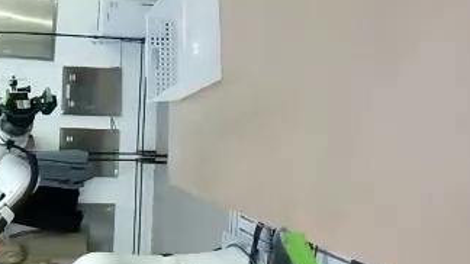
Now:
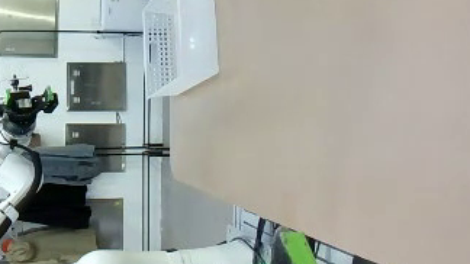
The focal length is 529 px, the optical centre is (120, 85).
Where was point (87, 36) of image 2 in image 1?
[85, 41]
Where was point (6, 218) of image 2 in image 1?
[1, 219]
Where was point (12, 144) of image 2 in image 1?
[9, 145]
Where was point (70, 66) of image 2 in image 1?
[66, 69]
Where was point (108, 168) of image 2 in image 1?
[100, 173]
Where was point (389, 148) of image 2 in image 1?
[392, 155]
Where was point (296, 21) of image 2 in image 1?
[302, 28]
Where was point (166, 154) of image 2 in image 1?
[159, 161]
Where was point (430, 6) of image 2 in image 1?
[437, 16]
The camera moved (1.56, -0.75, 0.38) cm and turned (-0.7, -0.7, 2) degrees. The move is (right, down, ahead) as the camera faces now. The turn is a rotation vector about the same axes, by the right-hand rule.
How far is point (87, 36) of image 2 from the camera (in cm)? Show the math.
Match in image 1: (85, 41)
Lens distortion: small
Corrected for the turn = (85, 41) rotated by (0.7, 0.7, -2) degrees = (90, 36)
Parallax in x = 90 − 87 = 3 px, too small to triangulate
Depth ≈ 413.1 cm
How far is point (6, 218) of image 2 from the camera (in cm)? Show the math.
Match in image 1: (1, 219)
Lens distortion: too large to triangulate
Depth ≈ 121.7 cm
